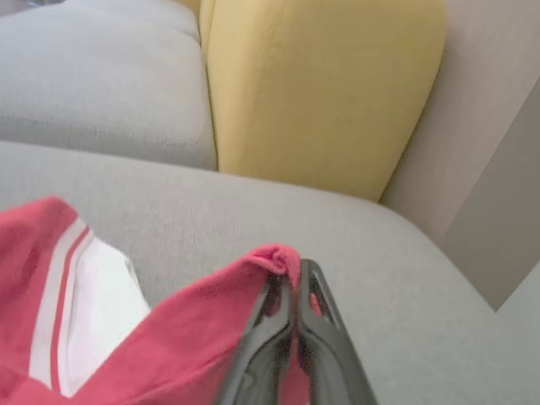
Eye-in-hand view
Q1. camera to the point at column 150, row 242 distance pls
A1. Looks like 12.1 in.

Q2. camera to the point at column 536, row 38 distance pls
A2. Looks like 16.4 in.

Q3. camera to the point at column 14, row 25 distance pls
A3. Looks like 34.0 in.

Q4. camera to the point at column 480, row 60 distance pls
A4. Looks like 19.6 in.

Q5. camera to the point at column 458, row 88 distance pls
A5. Looks like 21.0 in.

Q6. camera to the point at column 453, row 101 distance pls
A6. Looks like 21.3 in.

